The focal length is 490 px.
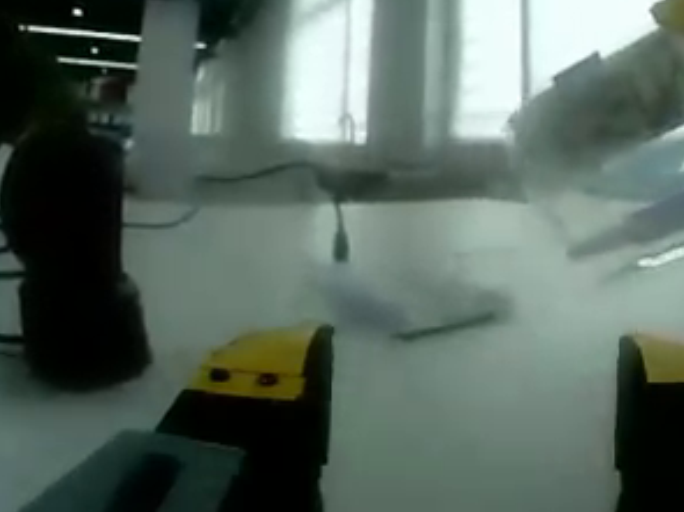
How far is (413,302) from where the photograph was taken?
1.469 ft

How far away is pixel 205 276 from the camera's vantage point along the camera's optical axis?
0.531m

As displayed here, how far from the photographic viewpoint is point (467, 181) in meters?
2.247

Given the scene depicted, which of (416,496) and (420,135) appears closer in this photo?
(416,496)

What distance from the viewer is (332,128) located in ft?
11.628

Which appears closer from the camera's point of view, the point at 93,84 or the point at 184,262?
the point at 184,262

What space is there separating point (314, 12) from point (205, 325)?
389.8 cm

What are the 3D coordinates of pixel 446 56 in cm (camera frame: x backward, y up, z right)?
(-226.1, 98.3, 50.2)

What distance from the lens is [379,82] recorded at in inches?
109.32

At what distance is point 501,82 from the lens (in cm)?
193.1

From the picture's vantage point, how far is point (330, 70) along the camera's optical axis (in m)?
3.529

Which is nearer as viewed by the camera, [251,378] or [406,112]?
[251,378]

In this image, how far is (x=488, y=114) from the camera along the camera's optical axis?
2044mm

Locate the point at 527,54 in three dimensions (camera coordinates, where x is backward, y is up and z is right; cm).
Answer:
(-177.0, 80.7, 74.0)

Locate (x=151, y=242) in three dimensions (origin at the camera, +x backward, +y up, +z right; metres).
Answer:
(-0.709, 0.008, -0.288)

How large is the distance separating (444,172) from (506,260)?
1.898m

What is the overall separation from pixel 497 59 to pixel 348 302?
1.854 metres

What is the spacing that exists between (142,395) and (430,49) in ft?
7.814

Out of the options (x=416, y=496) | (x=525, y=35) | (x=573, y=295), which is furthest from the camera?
(x=525, y=35)

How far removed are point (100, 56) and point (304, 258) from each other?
5508 millimetres

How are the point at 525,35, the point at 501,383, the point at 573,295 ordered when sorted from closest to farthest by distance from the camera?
the point at 501,383, the point at 573,295, the point at 525,35

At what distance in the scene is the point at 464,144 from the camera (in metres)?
2.239

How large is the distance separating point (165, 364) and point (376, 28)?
2858 millimetres
